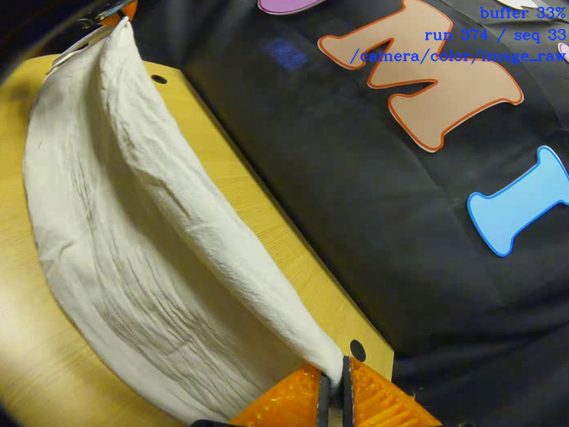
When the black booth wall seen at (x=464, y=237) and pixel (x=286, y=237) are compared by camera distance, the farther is pixel (x=286, y=237).
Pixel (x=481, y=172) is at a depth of 39.6 cm.
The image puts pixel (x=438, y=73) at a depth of 37.9 cm.
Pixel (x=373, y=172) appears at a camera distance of 48.4 cm.
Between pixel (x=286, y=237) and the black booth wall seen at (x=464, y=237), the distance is 37.6 cm.
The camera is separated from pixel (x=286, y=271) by 48.1 cm.
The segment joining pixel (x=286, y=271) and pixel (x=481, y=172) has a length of 44.5 cm.
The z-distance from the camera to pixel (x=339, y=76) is 46.5 cm.
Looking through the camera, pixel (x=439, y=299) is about 46.3 cm away.
